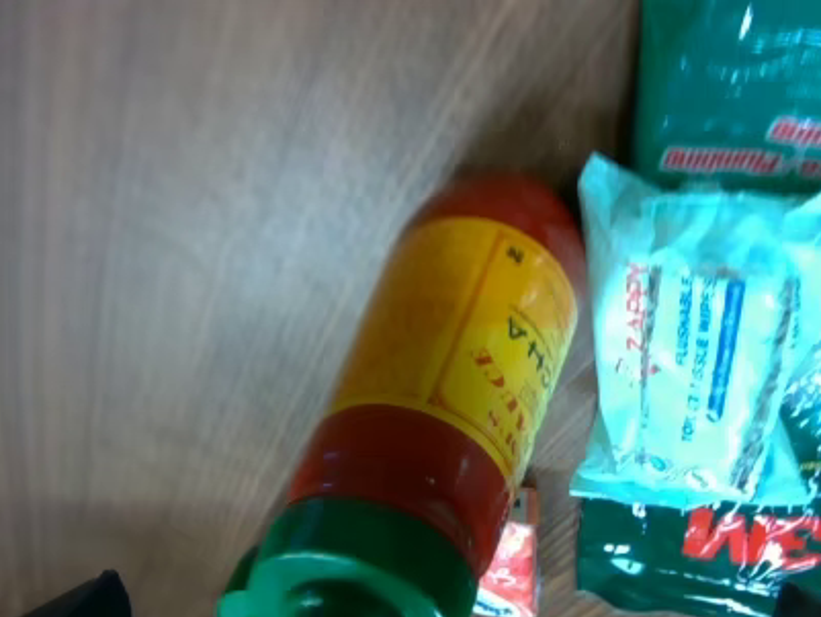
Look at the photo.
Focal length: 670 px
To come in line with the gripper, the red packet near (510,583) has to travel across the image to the left.
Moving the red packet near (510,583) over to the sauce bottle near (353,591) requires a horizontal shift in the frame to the left.
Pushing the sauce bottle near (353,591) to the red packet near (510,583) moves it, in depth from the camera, farther
